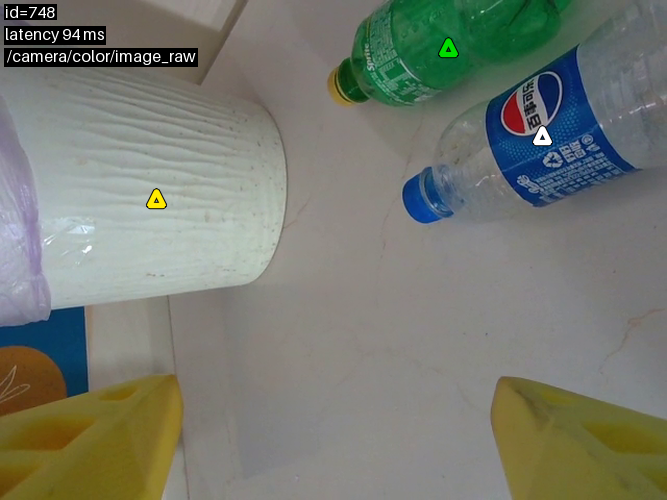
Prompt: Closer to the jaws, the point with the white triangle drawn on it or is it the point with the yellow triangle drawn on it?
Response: the point with the white triangle drawn on it

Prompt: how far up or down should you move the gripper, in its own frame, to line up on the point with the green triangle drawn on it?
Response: 71 mm up

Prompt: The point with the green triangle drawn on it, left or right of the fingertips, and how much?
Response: 56 mm right

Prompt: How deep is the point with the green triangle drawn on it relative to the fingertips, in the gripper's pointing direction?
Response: 162 mm

